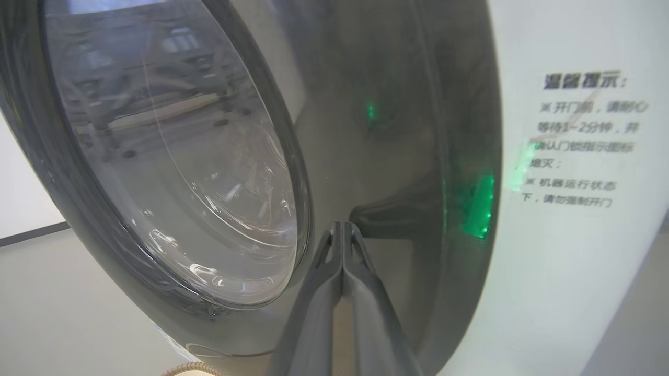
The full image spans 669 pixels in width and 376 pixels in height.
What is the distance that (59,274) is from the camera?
80.1 cm

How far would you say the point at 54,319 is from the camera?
657 millimetres

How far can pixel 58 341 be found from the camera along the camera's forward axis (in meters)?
0.596
